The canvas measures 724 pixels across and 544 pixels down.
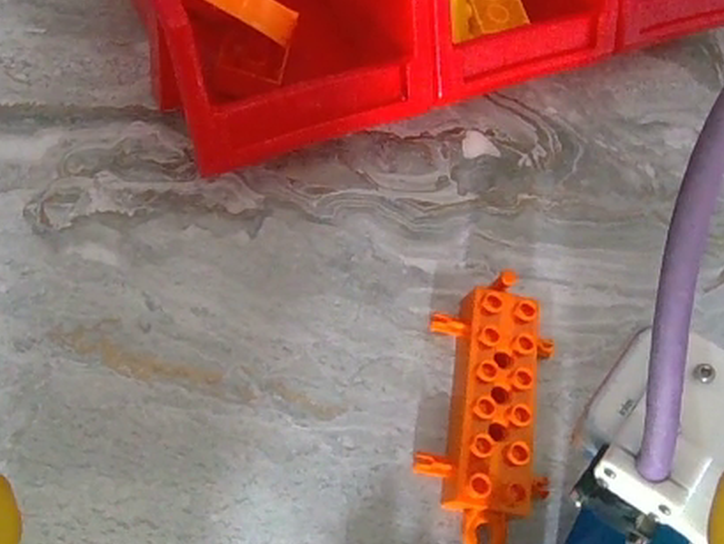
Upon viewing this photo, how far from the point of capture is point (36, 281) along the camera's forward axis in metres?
0.288

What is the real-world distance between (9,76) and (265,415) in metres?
0.202

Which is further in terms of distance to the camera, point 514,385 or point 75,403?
point 514,385

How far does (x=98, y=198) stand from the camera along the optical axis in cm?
30.9

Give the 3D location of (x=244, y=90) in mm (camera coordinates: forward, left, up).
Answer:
(331, 57, 87)

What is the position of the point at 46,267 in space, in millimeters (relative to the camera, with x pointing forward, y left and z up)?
(291, 134, 2)

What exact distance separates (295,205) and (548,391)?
0.483 feet

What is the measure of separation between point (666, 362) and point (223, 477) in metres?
0.174

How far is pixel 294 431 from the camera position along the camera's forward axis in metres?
0.290

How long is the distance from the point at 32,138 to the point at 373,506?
0.223 metres

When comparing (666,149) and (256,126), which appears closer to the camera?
(256,126)

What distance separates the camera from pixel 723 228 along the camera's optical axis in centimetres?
39.2

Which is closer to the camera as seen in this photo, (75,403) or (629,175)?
(75,403)

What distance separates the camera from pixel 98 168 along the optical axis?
315 mm

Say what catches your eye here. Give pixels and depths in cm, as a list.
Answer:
- red bins (308,119): 31.0 cm

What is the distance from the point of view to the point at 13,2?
339 mm

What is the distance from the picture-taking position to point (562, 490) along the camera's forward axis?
1.010ft

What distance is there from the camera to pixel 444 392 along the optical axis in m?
0.313
